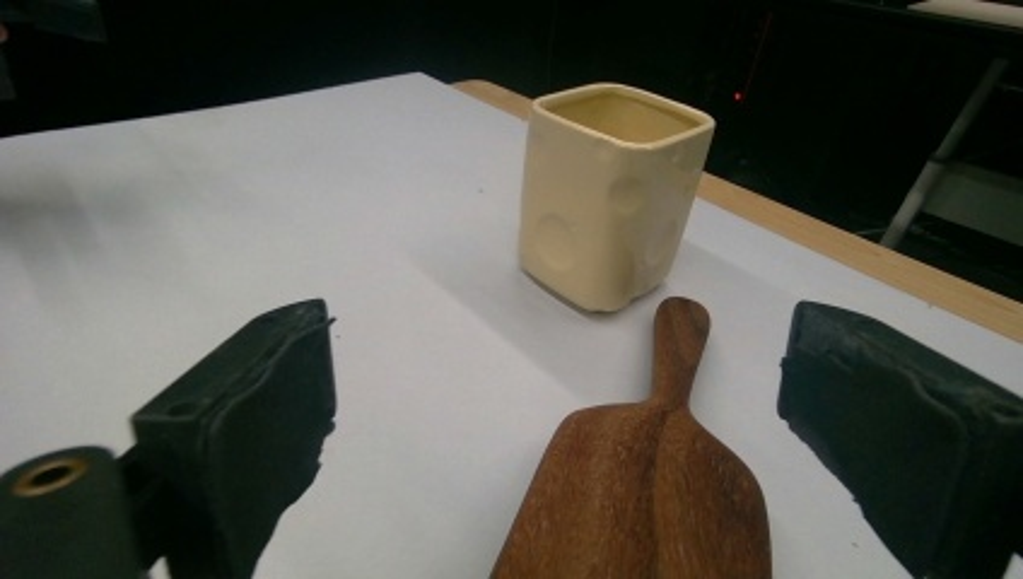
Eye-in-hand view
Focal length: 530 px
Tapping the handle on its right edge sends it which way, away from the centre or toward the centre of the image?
toward the centre
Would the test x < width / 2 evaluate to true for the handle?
no
